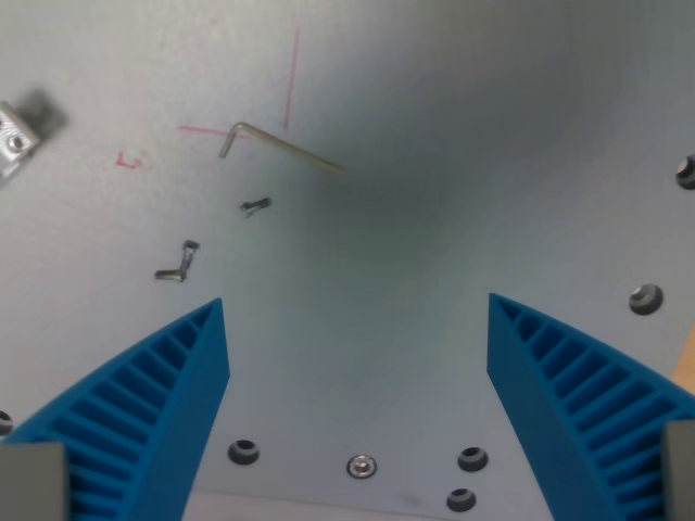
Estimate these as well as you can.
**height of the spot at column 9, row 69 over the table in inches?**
0 inches

